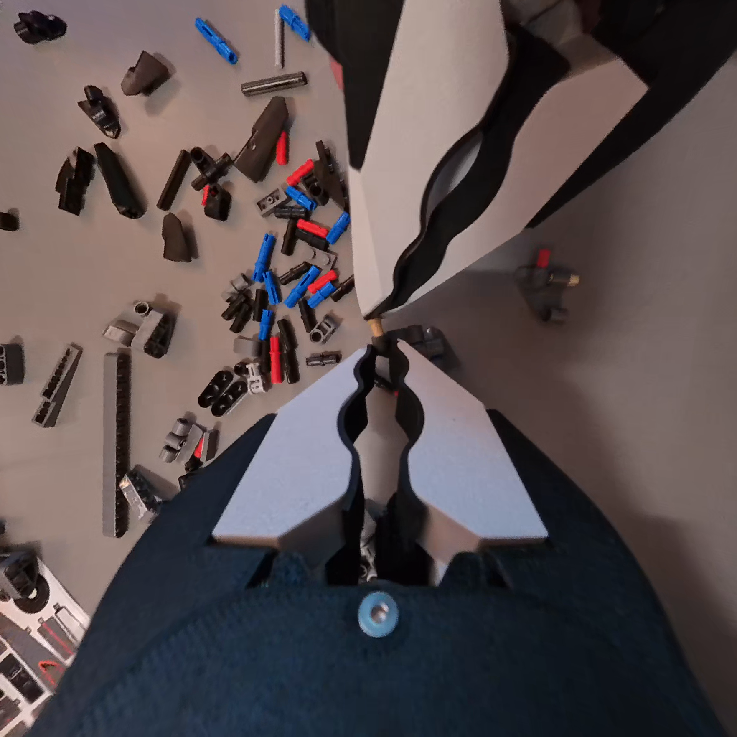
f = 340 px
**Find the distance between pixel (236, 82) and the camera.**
About 17.4 cm

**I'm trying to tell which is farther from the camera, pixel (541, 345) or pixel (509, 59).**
Pixel (541, 345)

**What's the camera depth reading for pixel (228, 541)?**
About 6.3 cm

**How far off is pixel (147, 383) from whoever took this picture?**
About 18.9 cm

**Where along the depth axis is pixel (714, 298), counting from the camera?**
About 14.4 cm

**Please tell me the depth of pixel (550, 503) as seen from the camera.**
About 6.7 cm

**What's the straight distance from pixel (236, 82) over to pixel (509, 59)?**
About 15.7 cm

